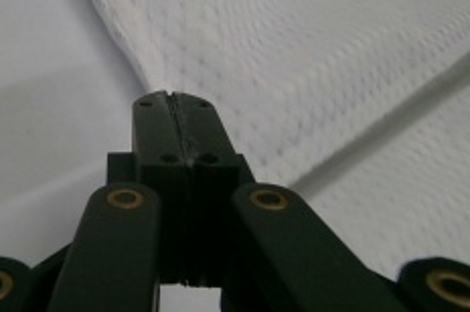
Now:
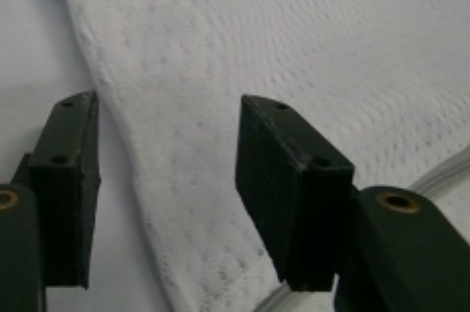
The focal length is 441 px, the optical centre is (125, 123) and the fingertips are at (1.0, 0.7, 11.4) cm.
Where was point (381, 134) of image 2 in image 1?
[366, 60]
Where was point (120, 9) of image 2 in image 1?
out of view
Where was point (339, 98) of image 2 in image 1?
[325, 33]
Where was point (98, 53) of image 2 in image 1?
[112, 13]
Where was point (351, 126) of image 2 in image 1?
[336, 55]
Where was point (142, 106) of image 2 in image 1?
[151, 50]
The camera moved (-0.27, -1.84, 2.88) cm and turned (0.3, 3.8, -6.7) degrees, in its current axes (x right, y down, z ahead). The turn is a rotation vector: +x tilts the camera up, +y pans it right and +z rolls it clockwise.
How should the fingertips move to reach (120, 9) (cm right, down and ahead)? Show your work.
In image 1: out of view, so can't triangulate
Depth ≈ 13.5 cm
Right of the camera = (x - centre x) · depth / focal length = (120 - 125) · 13.5 / 441 = -0.2 cm
Down from the camera = (y - centre y) · depth / focal length = (9 - 123) · 13.5 / 441 = -3.5 cm
Offset = (right, down, depth) - fingertips = (-0.2, -3.5, 13.5) - (1.0, 0.7, 11.4) = (-1.2, -4.2, 2.1) cm
Between the fingers? no
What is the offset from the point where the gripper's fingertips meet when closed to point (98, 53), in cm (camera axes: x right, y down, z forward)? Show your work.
In image 1: (112, 13)
Lens distortion: small
Corrected for the turn = (112, 13) rotated by (-0.3, -3.8, 6.7) degrees = (96, 13)
Shift in y = 13 - 53 = -40 px
Pixels from centre = 13 - 123 = -110 px
Depth = (focal length · move down - pixels from centre · move ahead) / shift = (441 · (-1.84) - (-110) · 2.88) / (-40) = (-811.44 - (-316.8)) / (-40) = -494.64 / (-40) = 12.4 cm
Right of the camera = (x - centre x) · depth / focal length = (98 - 125) · 12.4 / 441 = -0.8 cm
Down from the camera = (y - centre y) · depth / focal length = (53 - 123) · 12.4 / 441 = -2.0 cm
Offset = (right, down, depth) - fingertips = (-0.8, -2.0, 12.4) - (1.0, 0.7, 11.4) = (-1.8, -2.7, 1.0) cm
Between the fingers? no
